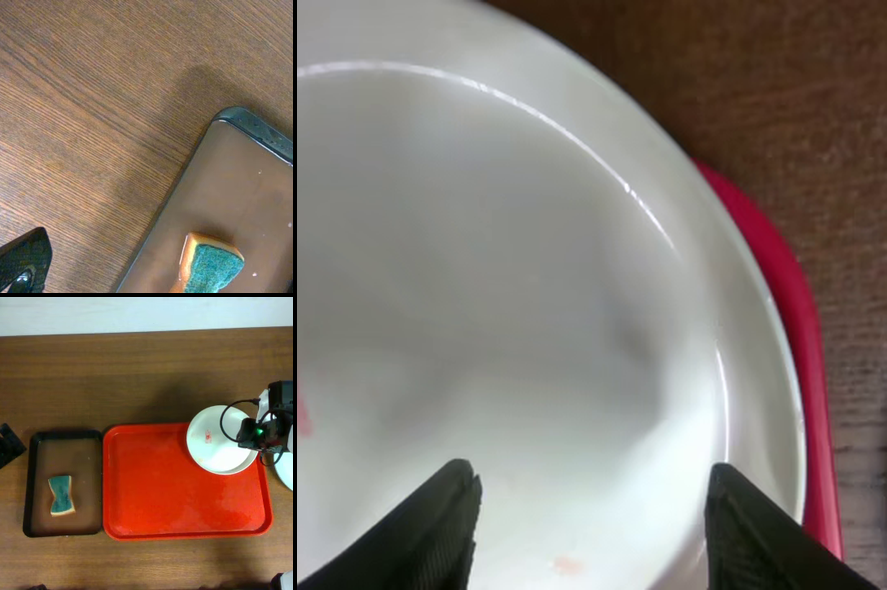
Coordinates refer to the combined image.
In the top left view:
1. Left or right: where is the sponge located at (210, 265) relative to the jaws?
Options: left | right
right
2. Quick check: fingertips to the sponge located at (210, 265), along the approach axis, how far?
Options: 2.3 cm | 1.1 cm | 4.8 cm | 9.8 cm
9.8 cm
3. Tell me whether the sponge located at (210, 265) is above or below the gripper axis in the wrist view, and how far.
Options: up by 13.0 cm | down by 13.0 cm
down by 13.0 cm
